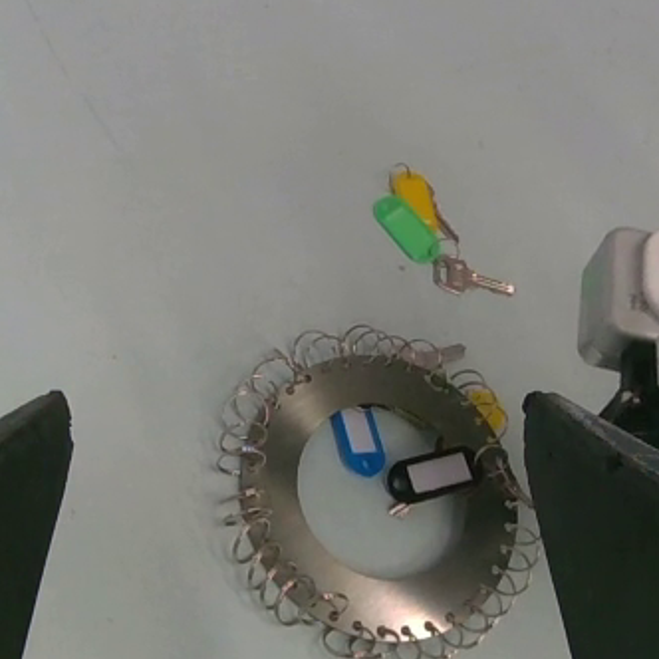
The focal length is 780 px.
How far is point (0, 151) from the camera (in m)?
0.397
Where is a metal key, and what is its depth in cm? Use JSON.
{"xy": [453, 276], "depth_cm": 45.3}
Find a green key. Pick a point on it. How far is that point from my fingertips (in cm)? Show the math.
Where the fingertips would meet: pixel (294, 415), depth ≈ 14.9 cm
Green key: pixel (405, 227), depth ≈ 45.6 cm
Ahead = object depth - fingertip depth = 45.6 - 14.9 = 30.7 cm
Right of the fingertips ≈ 6.1 cm
Down from the fingertips ≈ -7.4 cm
Total distance = √(ahead² + right² + down²) = √(30.7² + 6.1² + (-7.4)²) = 32.2 cm
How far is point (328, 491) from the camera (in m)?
0.362
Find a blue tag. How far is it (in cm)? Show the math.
Position in the image: (362, 451)
Opposite edges: (347, 409), (370, 477)
Size in pixels = √((370 - 347)² + (477 - 409)²) = 72 px
Real size ≈ 3.5 cm
Depth = focal length · real size / size in pixels = 780 · 3.5 / 72 = 37.9 cm
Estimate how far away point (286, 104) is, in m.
0.480
